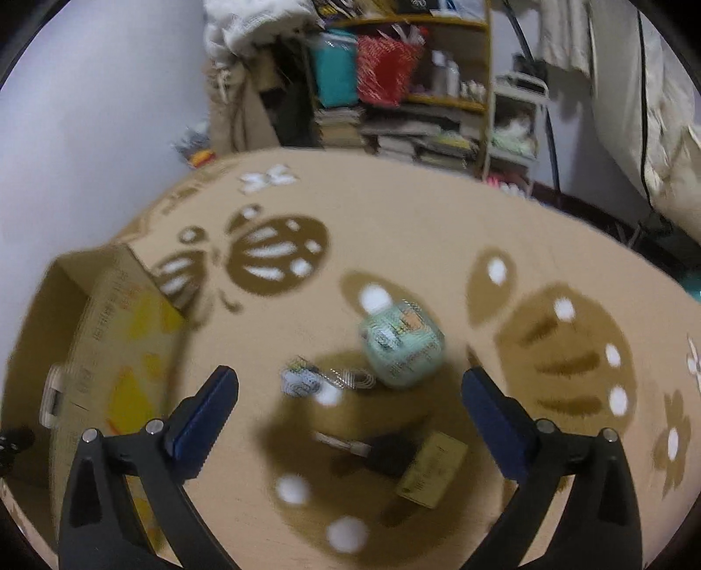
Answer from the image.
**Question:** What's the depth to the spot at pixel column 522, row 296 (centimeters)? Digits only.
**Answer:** 20.7

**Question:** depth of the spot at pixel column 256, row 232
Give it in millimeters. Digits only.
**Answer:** 291

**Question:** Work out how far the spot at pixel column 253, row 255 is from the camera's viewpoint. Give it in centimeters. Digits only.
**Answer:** 26.9

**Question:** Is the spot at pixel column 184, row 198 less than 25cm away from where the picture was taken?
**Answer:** Nope

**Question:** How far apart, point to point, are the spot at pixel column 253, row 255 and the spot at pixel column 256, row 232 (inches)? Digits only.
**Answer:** 1.5

